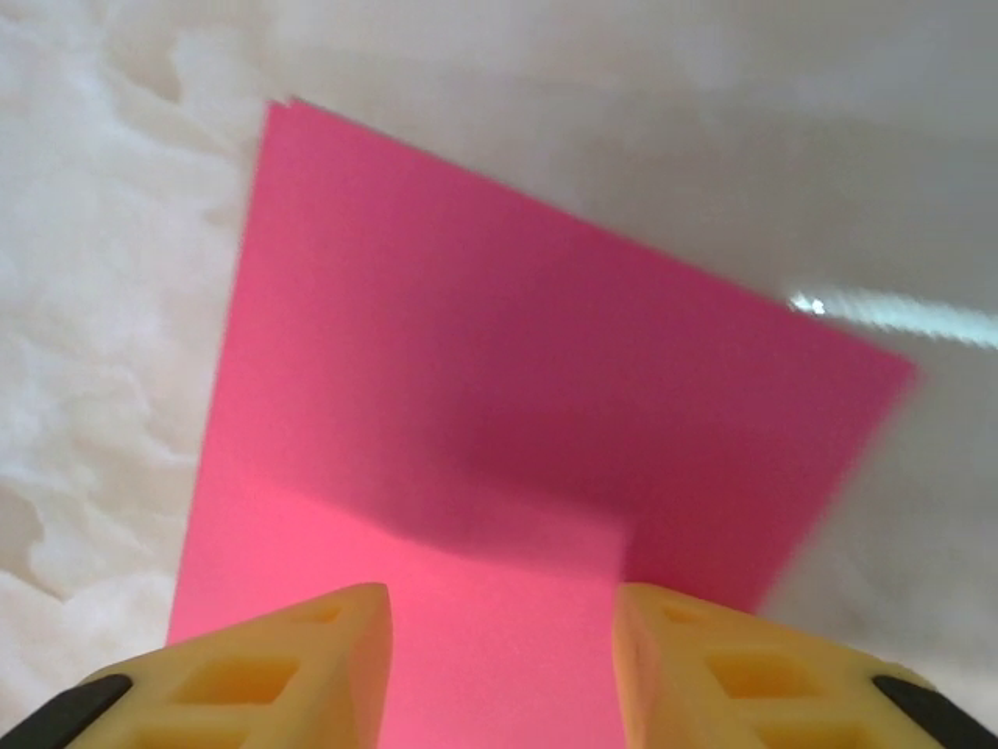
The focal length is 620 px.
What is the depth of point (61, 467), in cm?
12.2
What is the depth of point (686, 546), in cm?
9.4
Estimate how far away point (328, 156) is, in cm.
9.0
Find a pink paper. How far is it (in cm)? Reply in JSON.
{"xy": [493, 409], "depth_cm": 9.5}
